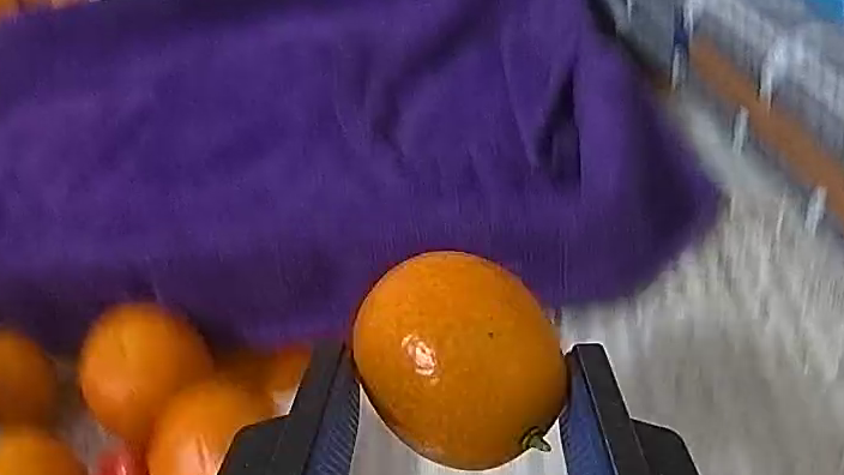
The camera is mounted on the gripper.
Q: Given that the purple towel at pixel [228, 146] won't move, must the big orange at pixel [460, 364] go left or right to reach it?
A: Left
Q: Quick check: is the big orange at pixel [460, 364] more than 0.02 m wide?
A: Yes
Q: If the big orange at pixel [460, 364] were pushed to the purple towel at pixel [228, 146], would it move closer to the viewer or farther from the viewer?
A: Farther
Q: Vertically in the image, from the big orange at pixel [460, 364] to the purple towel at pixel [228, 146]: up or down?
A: Up
